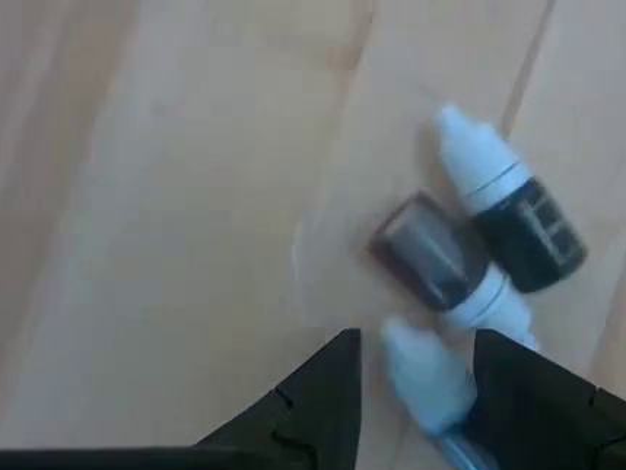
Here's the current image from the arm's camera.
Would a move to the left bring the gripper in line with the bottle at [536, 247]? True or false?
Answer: false
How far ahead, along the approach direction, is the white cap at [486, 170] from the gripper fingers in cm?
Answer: 1.5 centimeters
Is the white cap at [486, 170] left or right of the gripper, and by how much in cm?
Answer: 1.6 centimeters to the right
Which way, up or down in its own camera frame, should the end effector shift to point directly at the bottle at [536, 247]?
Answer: up
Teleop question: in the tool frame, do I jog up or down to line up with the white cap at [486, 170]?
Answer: up
